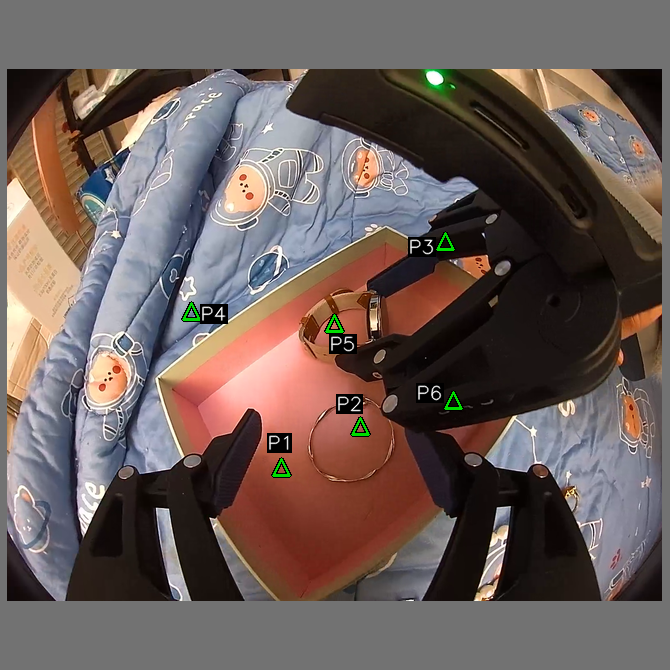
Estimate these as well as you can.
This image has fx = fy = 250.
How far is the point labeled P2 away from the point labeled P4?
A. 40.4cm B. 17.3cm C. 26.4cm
B
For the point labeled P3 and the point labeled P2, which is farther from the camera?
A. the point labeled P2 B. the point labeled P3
A
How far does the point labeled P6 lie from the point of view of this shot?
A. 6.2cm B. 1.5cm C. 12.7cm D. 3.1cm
A
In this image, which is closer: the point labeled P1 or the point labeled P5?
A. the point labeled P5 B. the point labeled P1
B
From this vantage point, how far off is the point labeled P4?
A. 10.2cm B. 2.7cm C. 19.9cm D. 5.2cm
C
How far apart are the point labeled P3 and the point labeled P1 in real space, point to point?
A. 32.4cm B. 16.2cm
B
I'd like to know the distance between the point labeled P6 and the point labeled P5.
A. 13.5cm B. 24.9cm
A
